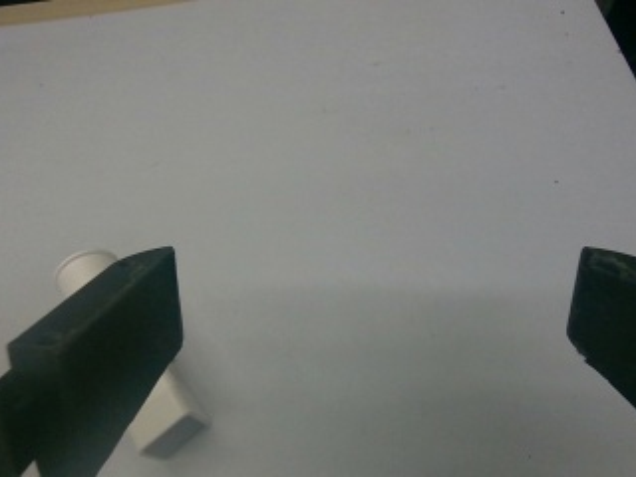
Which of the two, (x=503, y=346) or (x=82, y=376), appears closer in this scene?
(x=82, y=376)

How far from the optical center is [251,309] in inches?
7.18

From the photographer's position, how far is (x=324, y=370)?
0.162m

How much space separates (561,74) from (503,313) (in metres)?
0.155

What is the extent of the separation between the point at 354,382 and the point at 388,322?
0.087 ft

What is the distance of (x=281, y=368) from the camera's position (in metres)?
0.165

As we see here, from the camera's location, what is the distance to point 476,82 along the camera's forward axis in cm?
24.4

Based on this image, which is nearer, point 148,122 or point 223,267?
point 223,267

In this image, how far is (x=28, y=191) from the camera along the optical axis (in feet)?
0.841

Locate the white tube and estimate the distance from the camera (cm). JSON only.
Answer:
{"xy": [165, 412], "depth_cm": 14.5}

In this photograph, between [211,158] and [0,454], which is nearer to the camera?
[0,454]

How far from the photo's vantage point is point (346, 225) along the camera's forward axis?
0.657 ft

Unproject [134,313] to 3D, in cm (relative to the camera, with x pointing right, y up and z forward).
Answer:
(-3.2, -1.3, 7.6)

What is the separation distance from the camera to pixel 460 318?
0.164 m

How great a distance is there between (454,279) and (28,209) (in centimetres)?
23.1

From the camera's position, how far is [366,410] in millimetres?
150

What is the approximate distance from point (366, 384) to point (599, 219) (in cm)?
12.1

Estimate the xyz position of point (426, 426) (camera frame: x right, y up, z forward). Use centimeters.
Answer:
(3.6, -6.3, 14.4)
